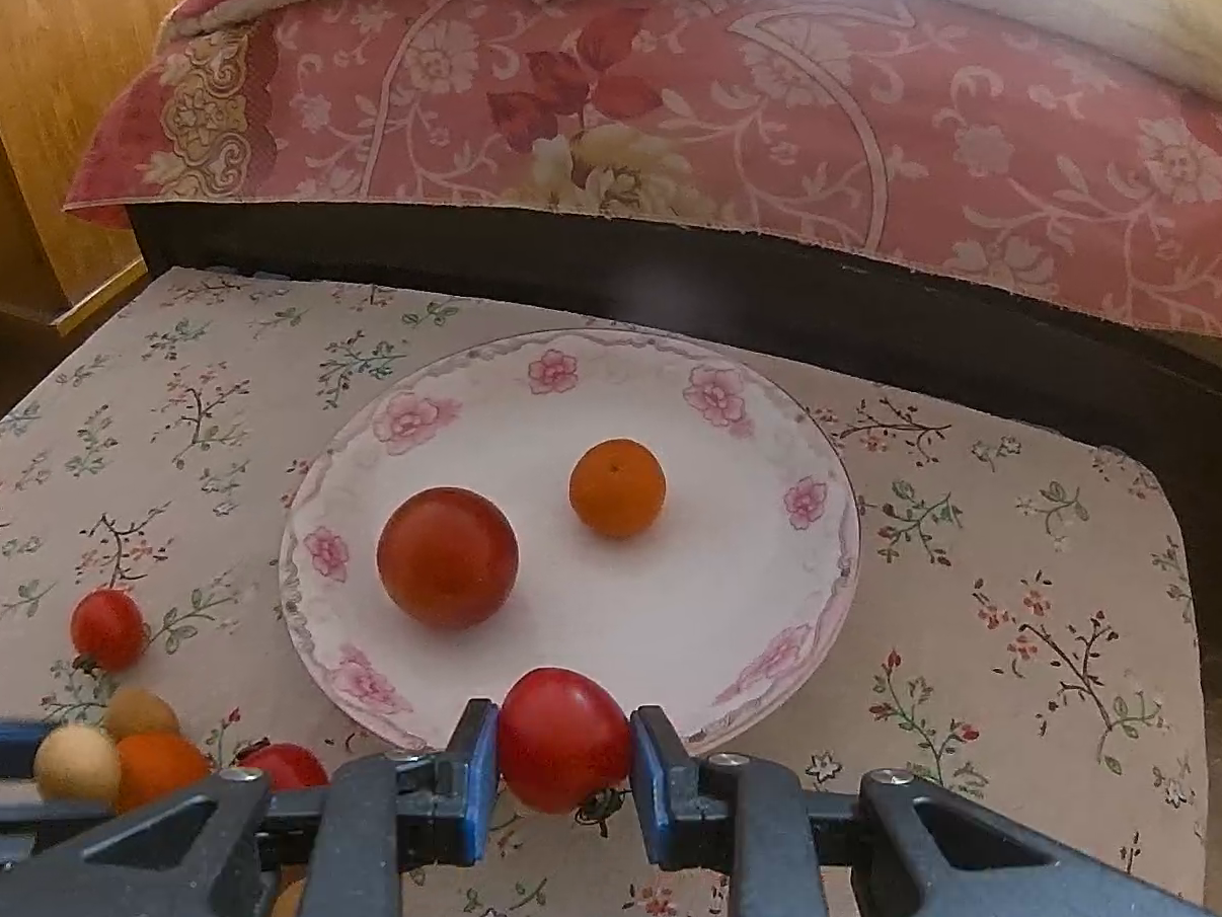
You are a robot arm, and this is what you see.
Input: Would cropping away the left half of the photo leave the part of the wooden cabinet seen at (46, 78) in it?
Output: no
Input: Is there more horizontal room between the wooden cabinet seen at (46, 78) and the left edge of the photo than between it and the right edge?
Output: no
